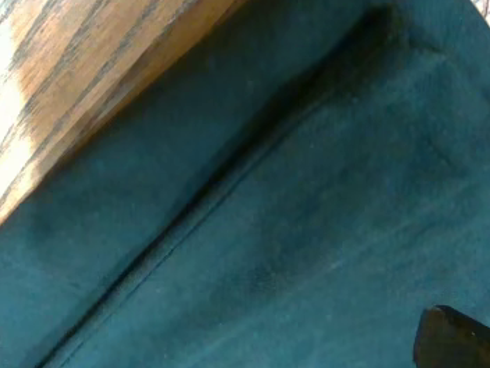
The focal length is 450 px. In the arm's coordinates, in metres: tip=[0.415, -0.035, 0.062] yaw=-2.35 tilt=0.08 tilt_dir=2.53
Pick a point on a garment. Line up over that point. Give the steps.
Garment: at (340, 180)
Where the gripper would land: (203, 168)
Error right in the image: about 0.047 m
Error up in the image: about -0.004 m
Image right, in the arm's axes = (cos(yaw), sin(yaw)) = (cos(-2.35), sin(-2.35)) = (-0.703, -0.711)
Image up, in the arm's axes = (-sin(yaw), cos(yaw)) = (0.711, -0.703)
Move = error right * image right + error up * image up = 0.047 * (-0.703, -0.711) + (-0.004) * (0.711, -0.703) = (-0.036, -0.031) m
New position = tip + move = (0.415, -0.035) + (-0.036, -0.031) = (0.379, -0.066) m
Length of the move = sqrt((-0.036)^2 + (-0.031)^2) = 0.048 m
Already lined up (within 0.02 m)? 0.048 >= 0.02, so no
